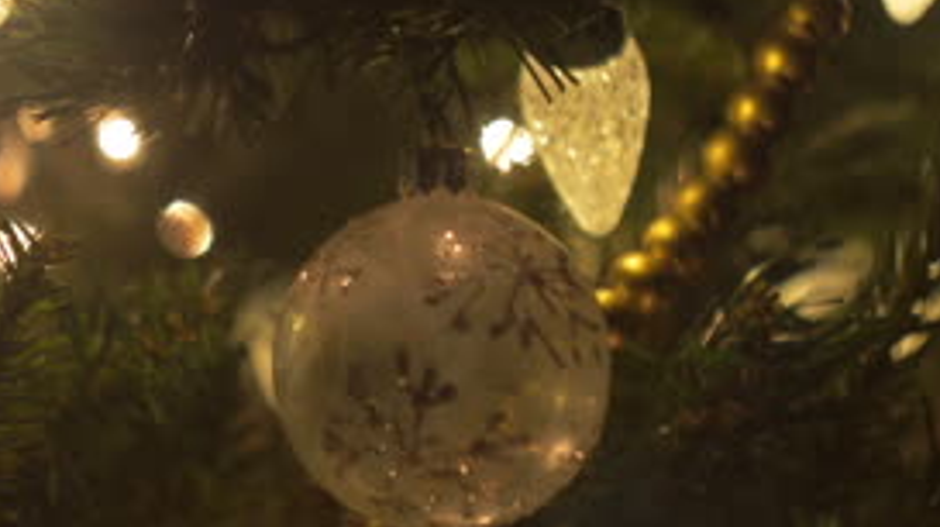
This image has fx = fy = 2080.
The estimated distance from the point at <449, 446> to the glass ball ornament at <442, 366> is 1.4 centimetres.
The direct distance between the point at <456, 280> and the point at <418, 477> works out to 3.5 centimetres.
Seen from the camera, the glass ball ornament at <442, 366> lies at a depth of 35.2 centimetres.
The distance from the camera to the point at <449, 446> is 35.5 centimetres.
